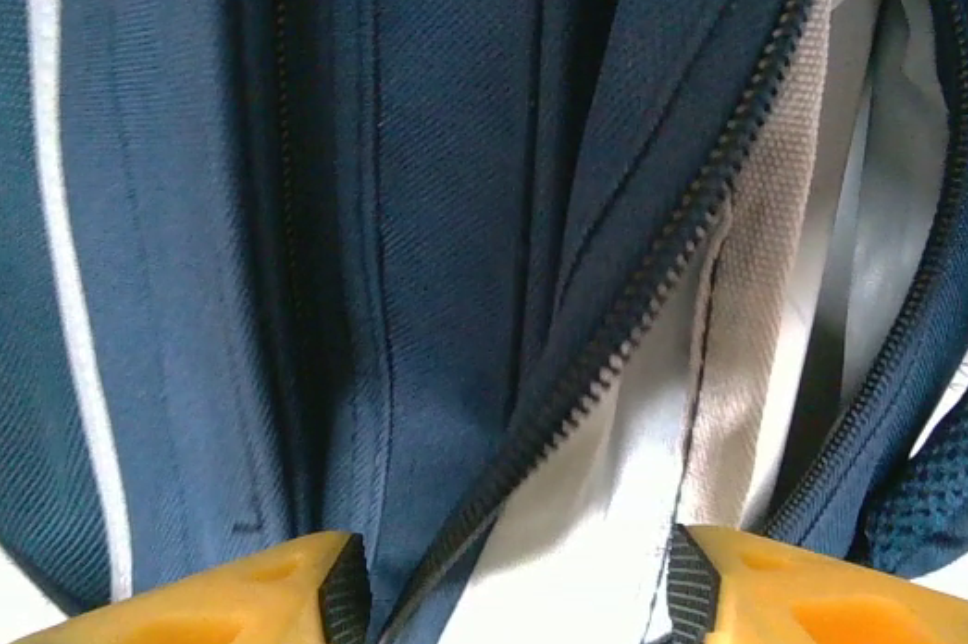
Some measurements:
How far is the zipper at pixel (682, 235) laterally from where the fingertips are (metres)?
Right 0.018m.
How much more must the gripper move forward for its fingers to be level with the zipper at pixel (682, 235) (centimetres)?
0.7cm.
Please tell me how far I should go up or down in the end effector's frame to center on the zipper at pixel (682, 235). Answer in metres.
Up 0.042m.
